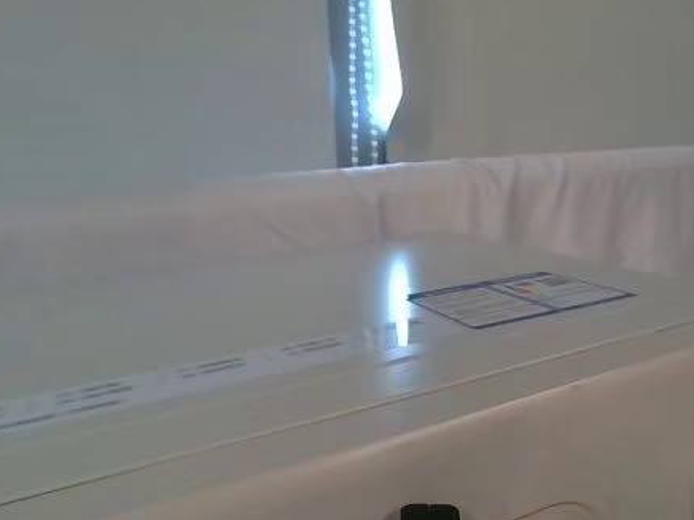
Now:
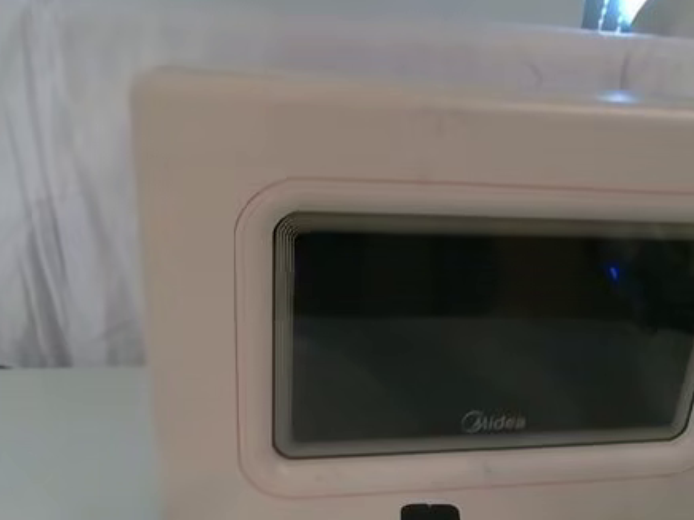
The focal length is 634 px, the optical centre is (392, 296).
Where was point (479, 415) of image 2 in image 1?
out of view
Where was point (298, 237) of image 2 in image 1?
out of view
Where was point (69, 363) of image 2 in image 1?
out of view
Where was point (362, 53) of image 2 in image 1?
[37, 252]
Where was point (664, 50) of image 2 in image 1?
[420, 179]
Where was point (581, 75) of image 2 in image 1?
[334, 224]
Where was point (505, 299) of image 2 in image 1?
out of view
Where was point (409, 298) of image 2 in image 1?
out of view
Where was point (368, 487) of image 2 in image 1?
out of view
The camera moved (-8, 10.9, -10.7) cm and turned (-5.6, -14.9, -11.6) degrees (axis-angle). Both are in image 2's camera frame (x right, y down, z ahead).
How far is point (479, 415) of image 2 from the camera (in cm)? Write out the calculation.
Same point in image 1: out of view, so can't triangulate
Depth ~ 32.6 cm
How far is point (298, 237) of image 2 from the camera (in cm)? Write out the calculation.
Same point in image 1: out of view, so can't triangulate
Depth ~ 26.9 cm
